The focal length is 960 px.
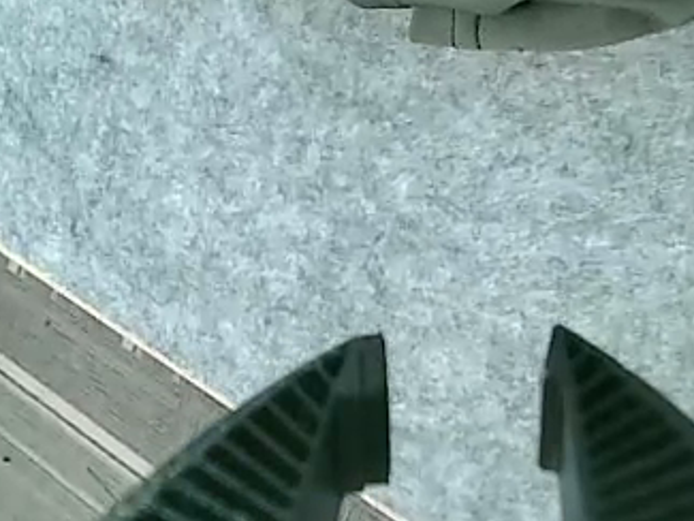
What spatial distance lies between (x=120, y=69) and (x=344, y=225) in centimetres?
9.5

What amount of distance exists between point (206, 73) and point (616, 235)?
13.3 centimetres

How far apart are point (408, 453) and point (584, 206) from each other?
8.3 centimetres

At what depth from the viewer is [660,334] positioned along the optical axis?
8.70 inches

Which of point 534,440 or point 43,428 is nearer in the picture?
point 534,440

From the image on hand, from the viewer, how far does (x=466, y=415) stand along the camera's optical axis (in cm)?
25.0

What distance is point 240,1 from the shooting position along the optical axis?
0.920 ft

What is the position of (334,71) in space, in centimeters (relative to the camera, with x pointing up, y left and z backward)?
(5.2, 0.4, -26.5)

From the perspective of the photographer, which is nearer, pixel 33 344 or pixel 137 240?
pixel 137 240

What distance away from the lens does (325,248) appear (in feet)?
0.888

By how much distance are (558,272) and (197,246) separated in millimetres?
115

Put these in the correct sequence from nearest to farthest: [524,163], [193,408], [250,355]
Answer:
1. [524,163]
2. [250,355]
3. [193,408]

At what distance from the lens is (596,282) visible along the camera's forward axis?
22.9 cm

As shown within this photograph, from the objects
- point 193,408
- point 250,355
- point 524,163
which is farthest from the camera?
point 193,408

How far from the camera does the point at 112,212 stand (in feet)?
1.028

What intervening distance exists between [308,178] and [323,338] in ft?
0.148

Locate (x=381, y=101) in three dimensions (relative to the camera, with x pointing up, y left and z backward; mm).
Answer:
(43, -9, -258)

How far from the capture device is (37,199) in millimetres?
331

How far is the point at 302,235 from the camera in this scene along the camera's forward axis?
10.82 inches

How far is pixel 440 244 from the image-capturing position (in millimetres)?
251

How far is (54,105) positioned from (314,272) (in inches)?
4.49

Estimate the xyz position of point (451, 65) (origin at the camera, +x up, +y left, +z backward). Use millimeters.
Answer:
(51, -27, -246)

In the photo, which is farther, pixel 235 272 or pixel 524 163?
pixel 235 272
